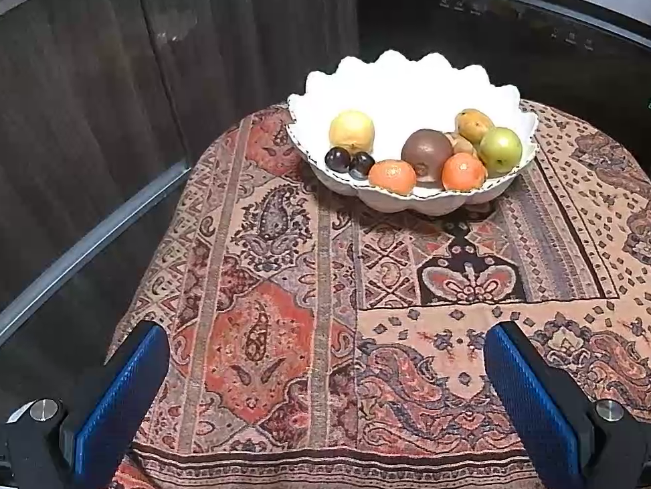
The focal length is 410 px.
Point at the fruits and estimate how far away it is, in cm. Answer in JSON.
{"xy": [427, 152], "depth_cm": 41.3}
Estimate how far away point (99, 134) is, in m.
0.454
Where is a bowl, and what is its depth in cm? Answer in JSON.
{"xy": [505, 104], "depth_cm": 46.9}
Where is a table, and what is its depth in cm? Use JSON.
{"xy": [566, 238], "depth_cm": 38.2}
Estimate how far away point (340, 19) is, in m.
0.742
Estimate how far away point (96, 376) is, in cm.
7.9
